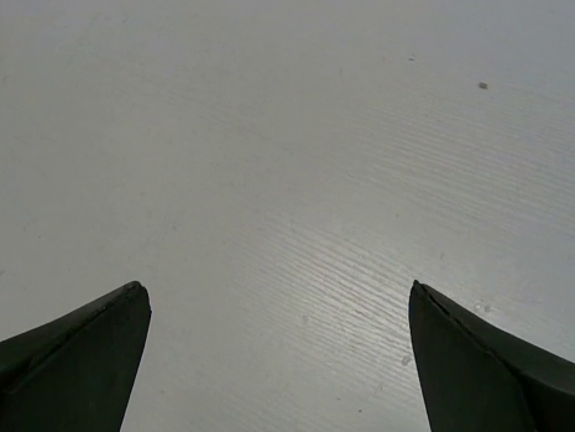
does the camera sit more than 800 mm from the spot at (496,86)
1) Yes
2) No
2)

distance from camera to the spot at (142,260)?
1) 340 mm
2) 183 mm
1)

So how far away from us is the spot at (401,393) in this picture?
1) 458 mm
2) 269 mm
2)

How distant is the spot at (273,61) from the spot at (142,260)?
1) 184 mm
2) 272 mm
1)

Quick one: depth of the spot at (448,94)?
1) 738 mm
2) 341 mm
2)

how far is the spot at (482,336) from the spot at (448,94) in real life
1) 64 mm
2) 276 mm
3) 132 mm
2)

